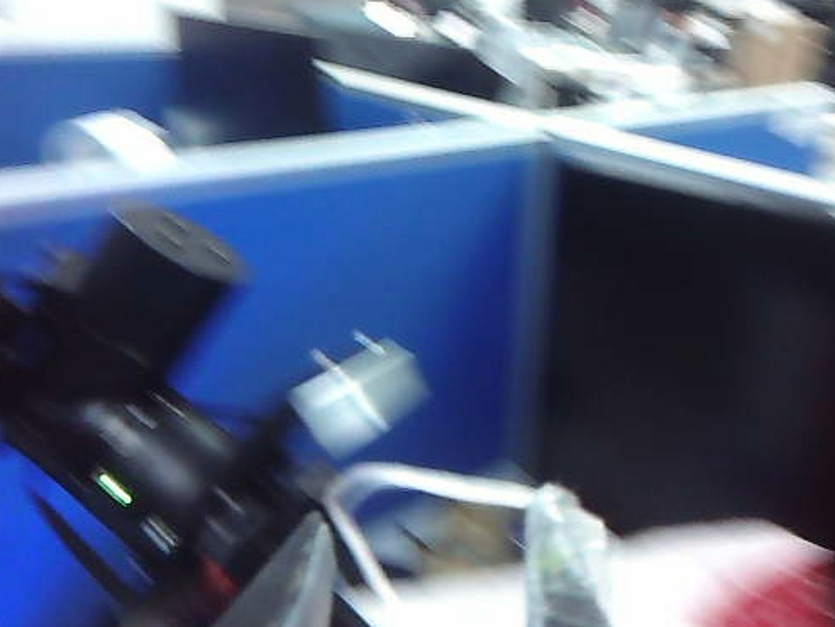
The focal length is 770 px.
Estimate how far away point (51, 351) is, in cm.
33.2
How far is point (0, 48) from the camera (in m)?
1.513
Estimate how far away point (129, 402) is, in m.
0.330
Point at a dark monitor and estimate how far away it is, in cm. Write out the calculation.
Position in the image: (249, 80)
Endpoints: (246, 26), (246, 139)
Apparent size = 139 - 26 = 113 px
Actual size ≈ 16.3 cm
Distance = focal length · actual size / apparent size = 770 · 16.3 / 113 = 111.1 cm
